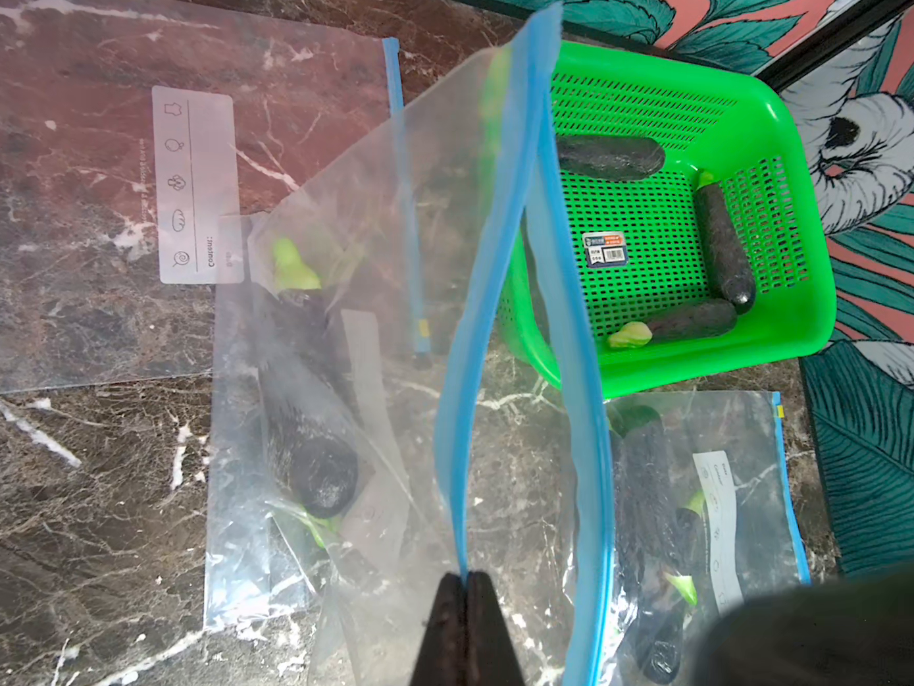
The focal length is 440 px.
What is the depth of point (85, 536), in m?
0.27
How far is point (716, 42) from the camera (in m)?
0.61
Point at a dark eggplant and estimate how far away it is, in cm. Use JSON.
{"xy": [615, 158], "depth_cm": 45.6}
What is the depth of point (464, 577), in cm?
9.1
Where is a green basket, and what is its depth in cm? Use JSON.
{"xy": [720, 122], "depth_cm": 49.2}
